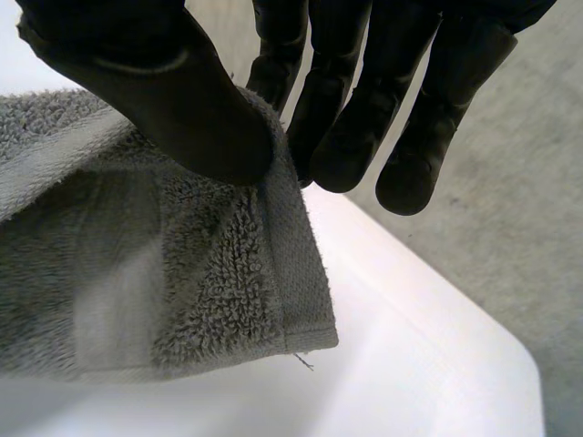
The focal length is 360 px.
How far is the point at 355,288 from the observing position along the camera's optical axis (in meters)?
0.435

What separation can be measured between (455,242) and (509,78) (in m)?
0.243

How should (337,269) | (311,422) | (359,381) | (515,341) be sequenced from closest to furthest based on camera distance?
(311,422)
(359,381)
(337,269)
(515,341)

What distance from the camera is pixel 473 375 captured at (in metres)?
0.419

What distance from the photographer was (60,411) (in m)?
0.206

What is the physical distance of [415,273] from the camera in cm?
54.3

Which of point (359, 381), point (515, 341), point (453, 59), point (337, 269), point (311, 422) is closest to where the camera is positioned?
point (453, 59)

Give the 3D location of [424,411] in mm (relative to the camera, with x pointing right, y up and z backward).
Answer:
(129, -187, -338)

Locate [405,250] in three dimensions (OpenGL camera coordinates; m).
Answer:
(0.192, -0.058, -0.585)

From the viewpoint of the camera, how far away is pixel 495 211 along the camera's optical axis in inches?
20.46

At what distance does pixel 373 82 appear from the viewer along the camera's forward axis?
12.0 cm

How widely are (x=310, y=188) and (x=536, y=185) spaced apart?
32.2 cm

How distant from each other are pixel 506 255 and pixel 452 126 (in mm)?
502

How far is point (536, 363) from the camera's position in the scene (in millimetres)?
542

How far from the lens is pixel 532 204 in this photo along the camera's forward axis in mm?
493

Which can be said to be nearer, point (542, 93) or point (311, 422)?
point (311, 422)

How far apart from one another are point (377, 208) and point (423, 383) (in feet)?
1.015

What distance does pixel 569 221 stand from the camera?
1.561 ft

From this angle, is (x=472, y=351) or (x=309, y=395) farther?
(x=472, y=351)

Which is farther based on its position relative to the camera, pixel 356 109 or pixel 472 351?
pixel 472 351

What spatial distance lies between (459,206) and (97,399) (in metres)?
0.514

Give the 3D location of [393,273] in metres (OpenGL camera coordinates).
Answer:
(0.148, -0.082, -0.508)

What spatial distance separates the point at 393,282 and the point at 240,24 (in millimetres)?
530
